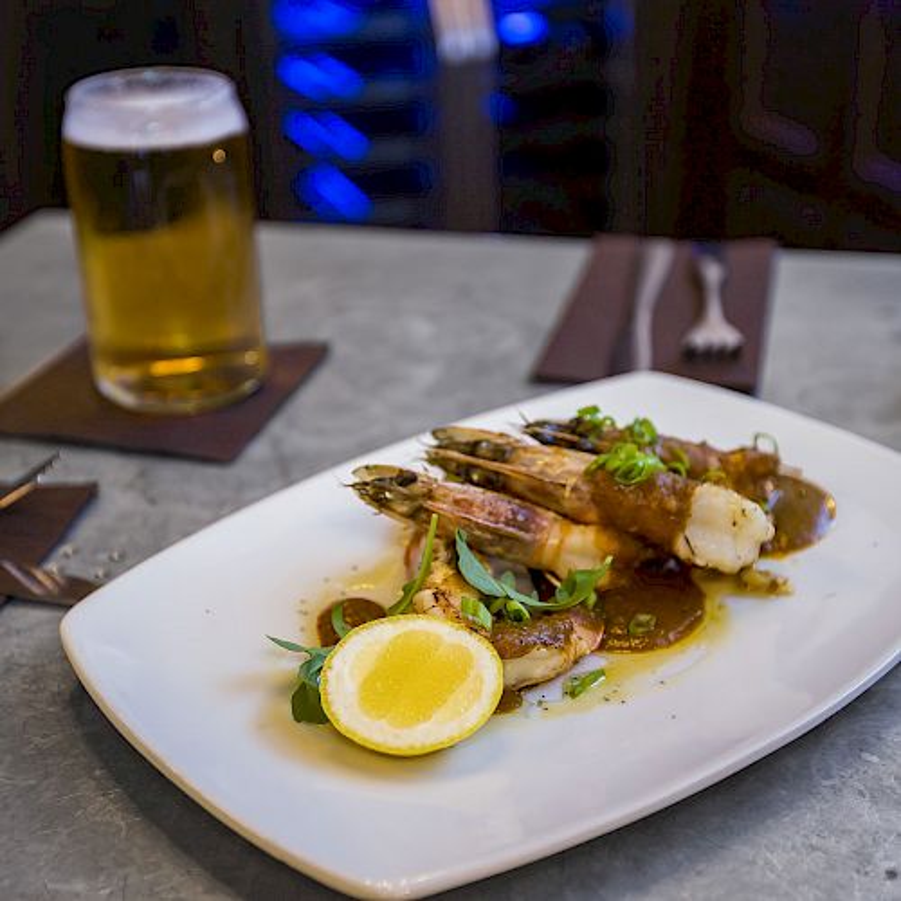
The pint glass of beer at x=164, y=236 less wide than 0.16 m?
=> yes
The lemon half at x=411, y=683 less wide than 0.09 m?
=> yes
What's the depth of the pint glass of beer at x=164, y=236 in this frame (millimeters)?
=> 840 mm
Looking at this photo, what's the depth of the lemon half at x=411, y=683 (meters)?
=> 0.627 m
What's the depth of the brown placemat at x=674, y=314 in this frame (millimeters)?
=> 937 mm
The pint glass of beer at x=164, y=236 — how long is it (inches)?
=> 5.5 in
